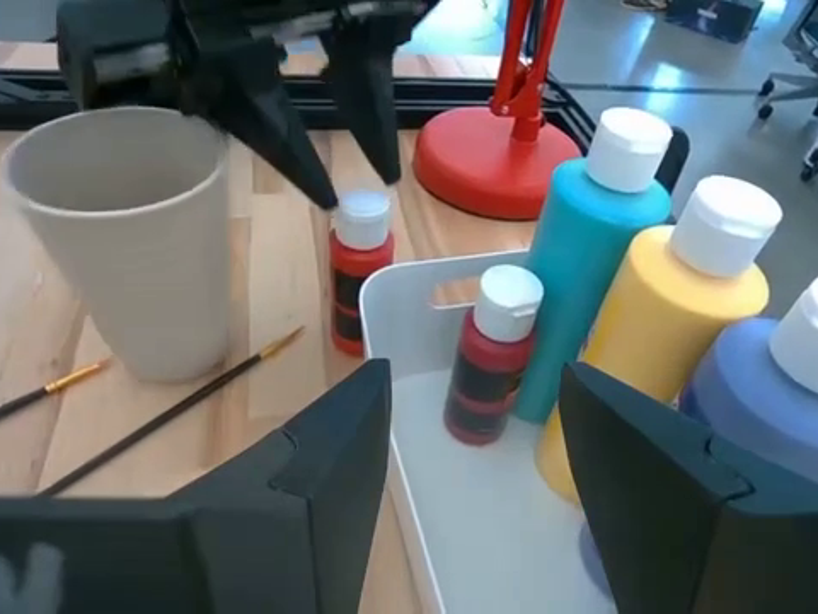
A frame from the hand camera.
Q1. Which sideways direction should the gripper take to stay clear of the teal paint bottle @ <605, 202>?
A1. Left

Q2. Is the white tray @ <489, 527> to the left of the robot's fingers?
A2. Nope

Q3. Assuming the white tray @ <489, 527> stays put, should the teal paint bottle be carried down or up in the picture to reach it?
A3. Down

